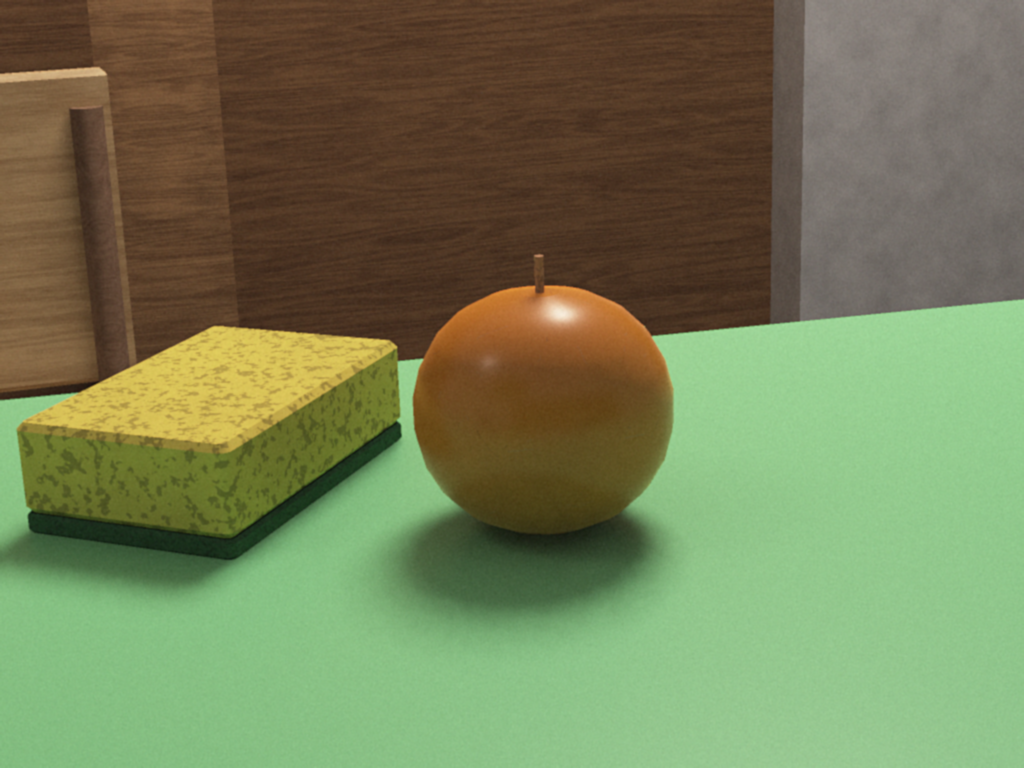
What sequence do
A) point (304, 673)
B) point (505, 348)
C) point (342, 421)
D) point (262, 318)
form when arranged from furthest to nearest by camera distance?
1. point (262, 318)
2. point (342, 421)
3. point (505, 348)
4. point (304, 673)

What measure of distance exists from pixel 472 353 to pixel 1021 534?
157mm

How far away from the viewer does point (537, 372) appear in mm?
449

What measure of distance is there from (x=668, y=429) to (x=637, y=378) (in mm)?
22

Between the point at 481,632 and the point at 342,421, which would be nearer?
the point at 481,632

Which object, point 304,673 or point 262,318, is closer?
point 304,673

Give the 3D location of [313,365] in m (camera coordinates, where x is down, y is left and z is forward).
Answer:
(-0.006, 0.060, 0.532)

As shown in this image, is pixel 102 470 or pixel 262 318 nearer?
pixel 102 470

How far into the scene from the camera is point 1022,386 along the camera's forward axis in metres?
0.59

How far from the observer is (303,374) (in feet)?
1.72

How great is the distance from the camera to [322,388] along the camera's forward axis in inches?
20.16

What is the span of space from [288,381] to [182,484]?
0.06 metres

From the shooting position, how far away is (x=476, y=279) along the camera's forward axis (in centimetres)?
277.2

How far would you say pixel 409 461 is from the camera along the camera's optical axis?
0.54 meters

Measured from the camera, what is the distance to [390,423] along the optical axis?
0.55m

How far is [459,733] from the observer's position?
1.241 ft

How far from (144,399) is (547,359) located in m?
0.13

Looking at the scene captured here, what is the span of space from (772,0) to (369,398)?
2379mm

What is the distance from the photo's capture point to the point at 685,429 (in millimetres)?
564

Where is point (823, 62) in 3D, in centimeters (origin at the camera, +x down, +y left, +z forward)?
(-49.8, -48.2, 270.3)

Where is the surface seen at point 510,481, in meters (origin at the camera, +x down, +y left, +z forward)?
(0.025, 0.000, 0.454)

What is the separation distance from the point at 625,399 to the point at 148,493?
0.437 feet

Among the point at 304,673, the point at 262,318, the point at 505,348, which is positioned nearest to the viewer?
the point at 304,673
